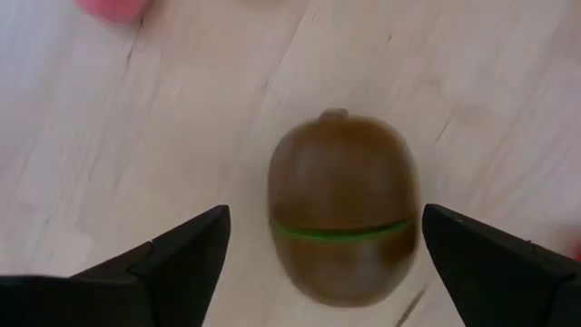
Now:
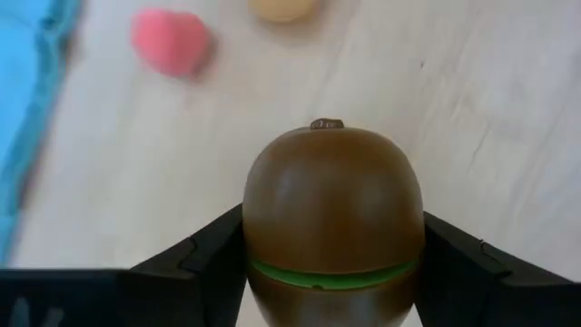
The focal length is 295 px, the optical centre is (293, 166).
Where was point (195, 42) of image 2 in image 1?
out of view
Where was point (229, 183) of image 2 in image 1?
[169, 153]
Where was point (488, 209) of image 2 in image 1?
[446, 198]
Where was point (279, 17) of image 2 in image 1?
out of view
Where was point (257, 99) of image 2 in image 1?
[207, 60]
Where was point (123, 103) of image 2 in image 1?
[50, 51]
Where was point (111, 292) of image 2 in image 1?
on the gripper
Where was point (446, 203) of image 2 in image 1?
hidden
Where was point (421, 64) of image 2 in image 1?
[389, 37]
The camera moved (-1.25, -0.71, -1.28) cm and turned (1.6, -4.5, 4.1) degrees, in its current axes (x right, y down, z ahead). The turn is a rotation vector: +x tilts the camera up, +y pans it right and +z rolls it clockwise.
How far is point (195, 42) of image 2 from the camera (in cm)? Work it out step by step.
Same point in image 1: out of view, so can't triangulate
Depth ≈ 12.5 cm
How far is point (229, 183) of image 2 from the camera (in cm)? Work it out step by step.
Same point in image 1: (169, 153)
Lens distortion: small
With the camera's turn undone = (169, 153) rotated by (-1.6, 4.5, -4.1) degrees = (195, 169)
Shift in x = 195 - 229 = -34 px
Pixels from centre = 195 - 293 = -98 px
Depth = (focal length * move right - pixels from centre * move ahead) / shift = (295 * (-1.25) - (-98) * (-1.28)) / (-34) = (-368.75 - 125.44) / (-34) = -494.19 / (-34) = 14.5 cm
